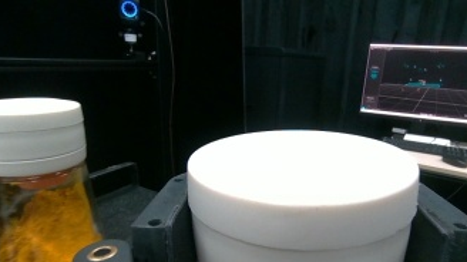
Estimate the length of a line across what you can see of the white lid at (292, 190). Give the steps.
Real span ≈ 4.9 cm
Edges: (188, 190), (416, 190)
Span in the image = 416 - 188 = 228 px
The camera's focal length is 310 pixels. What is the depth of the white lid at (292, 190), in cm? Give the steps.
Depth = focal length · real span / span in the image = 310 · 4.9 / 228 = 6.7 cm
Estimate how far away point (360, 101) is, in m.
1.937
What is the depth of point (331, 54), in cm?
222.4
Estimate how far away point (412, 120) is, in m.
1.833
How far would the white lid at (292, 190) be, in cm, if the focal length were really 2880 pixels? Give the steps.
Depth = focal length · real span / span in the image = 2880 · 4.9 / 228 = 61.9 cm
